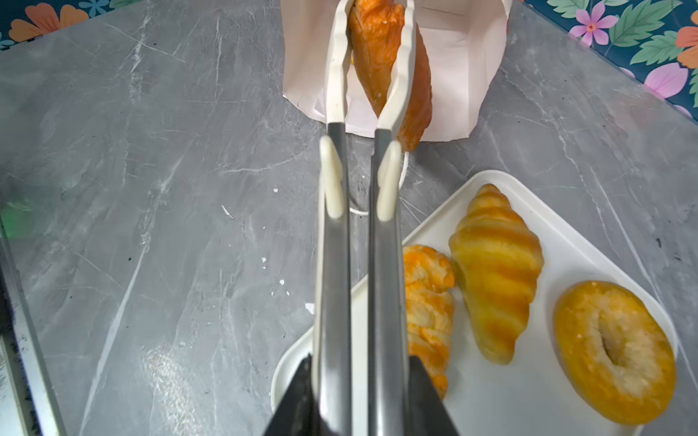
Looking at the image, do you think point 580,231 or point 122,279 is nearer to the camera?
point 122,279

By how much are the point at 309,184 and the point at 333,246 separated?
262 millimetres

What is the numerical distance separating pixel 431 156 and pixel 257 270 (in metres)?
0.22

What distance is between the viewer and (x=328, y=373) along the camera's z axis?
0.07m

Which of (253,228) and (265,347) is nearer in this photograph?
(265,347)

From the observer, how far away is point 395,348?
7.2 centimetres

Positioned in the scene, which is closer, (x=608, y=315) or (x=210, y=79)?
(x=608, y=315)

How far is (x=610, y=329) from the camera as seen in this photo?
26.2 cm

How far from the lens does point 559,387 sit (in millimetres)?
266

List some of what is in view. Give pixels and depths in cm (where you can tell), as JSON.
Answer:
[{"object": "croissant", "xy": [495, 263], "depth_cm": 25.9}, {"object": "orange-brown pastry", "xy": [379, 34]}, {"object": "flaky pastry", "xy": [428, 301], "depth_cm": 24.4}, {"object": "tray", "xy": [520, 407], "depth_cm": 25.9}]

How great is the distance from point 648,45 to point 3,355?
2.551 feet

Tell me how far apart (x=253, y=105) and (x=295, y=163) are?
0.10 metres

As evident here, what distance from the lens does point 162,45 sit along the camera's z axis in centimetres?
41.0

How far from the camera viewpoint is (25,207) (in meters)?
0.32

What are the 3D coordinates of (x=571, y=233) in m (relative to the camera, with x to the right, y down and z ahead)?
(0.224, 0.014, 0.312)

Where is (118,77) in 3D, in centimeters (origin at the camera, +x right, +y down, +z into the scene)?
(-28.3, -16.4, 38.5)

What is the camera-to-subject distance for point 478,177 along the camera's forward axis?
1.084 feet

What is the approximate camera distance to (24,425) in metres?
0.25
